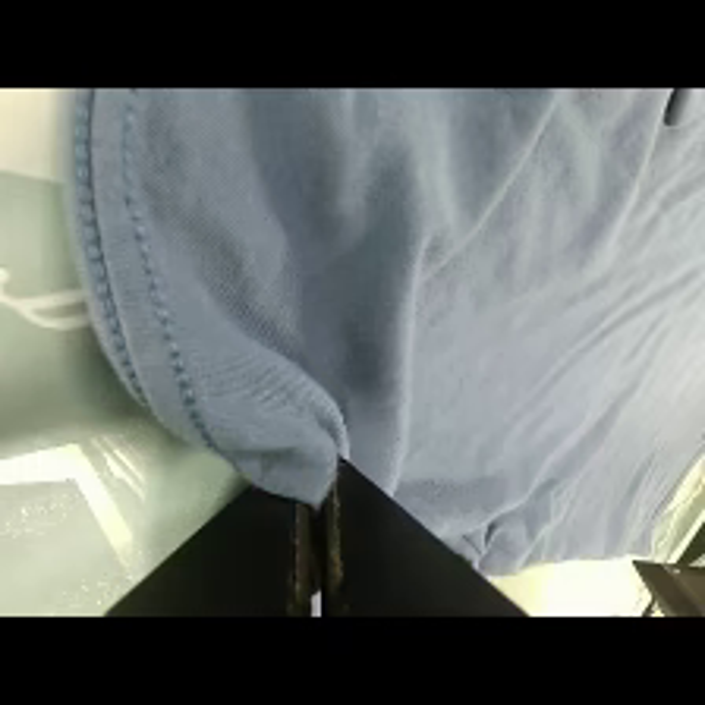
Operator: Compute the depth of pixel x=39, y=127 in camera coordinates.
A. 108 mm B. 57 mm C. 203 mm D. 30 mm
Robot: A. 108 mm
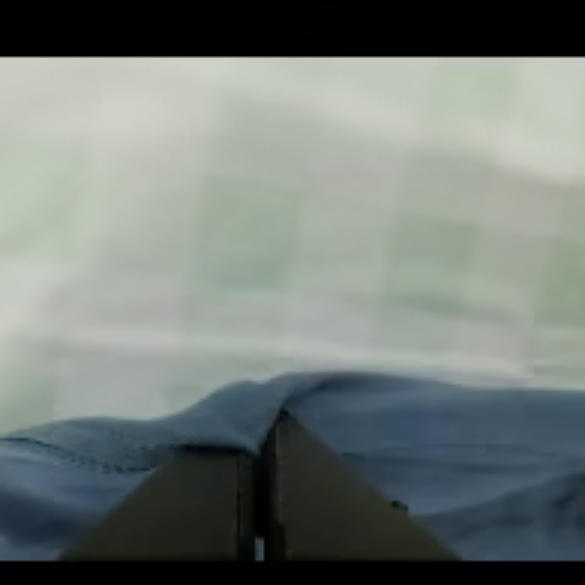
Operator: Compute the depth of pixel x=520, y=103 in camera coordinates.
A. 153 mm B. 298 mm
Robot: B. 298 mm
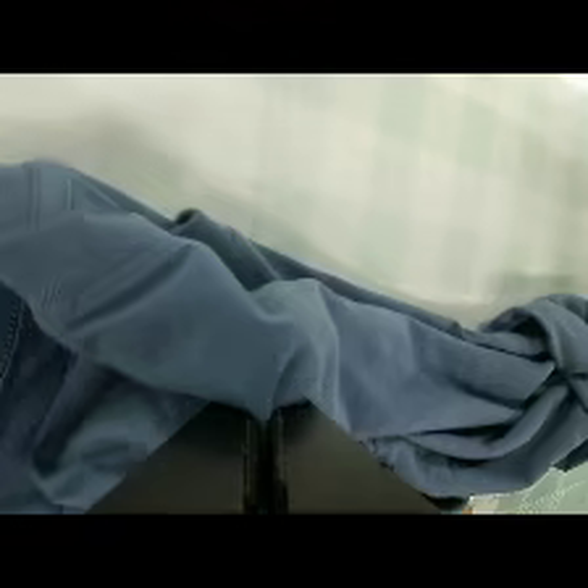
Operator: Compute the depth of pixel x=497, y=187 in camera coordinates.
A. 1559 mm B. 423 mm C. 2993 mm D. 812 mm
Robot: B. 423 mm
